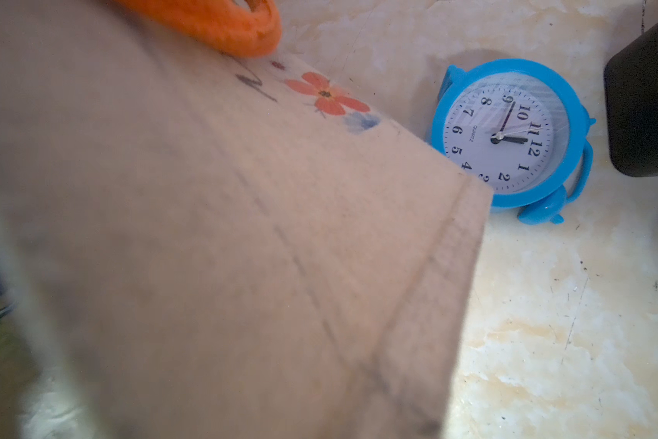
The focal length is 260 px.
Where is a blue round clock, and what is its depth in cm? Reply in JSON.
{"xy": [512, 121], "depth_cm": 19.8}
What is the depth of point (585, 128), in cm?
18.2
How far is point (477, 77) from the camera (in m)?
0.196
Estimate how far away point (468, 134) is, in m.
0.205
